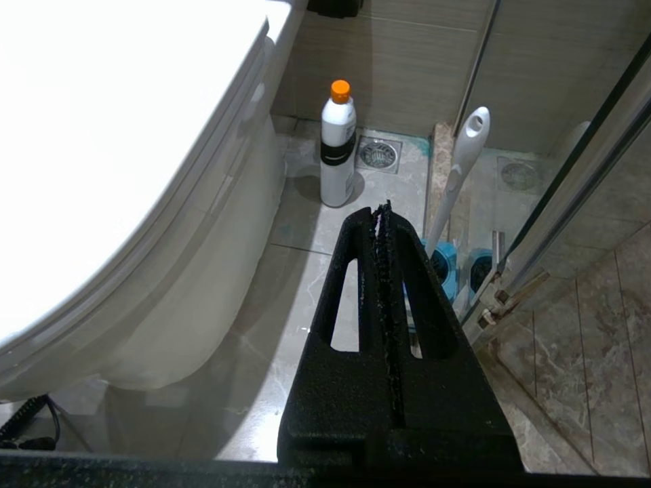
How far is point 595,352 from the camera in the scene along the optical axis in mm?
714

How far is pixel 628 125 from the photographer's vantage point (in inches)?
9.87

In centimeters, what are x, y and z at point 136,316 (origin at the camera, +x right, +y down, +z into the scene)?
(-17.5, 6.7, 40.1)

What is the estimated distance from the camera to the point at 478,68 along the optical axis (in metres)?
0.788

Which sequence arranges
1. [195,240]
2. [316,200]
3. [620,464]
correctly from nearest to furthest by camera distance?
[195,240]
[620,464]
[316,200]

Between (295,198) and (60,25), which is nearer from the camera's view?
(60,25)

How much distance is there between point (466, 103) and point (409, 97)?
0.125 metres

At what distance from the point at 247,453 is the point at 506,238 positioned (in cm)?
48.9

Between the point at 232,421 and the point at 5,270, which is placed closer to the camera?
the point at 5,270

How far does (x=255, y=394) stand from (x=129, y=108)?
18.75 inches

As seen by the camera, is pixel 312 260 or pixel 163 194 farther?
pixel 312 260

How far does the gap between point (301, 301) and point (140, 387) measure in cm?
29.4

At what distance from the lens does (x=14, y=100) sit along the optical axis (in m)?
0.412

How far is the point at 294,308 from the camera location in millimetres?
780

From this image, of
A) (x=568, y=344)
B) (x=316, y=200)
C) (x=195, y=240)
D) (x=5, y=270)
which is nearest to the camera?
(x=5, y=270)

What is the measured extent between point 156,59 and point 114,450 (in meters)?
0.562

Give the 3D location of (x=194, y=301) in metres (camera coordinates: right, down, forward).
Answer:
(-0.192, 0.085, 0.635)

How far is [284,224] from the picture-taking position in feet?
2.872

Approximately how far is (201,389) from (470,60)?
2.519ft

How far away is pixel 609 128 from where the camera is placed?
0.872 feet

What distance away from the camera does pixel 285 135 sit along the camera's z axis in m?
1.004

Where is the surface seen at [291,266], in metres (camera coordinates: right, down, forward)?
(-0.066, 0.042, 0.826)

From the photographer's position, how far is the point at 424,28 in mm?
799
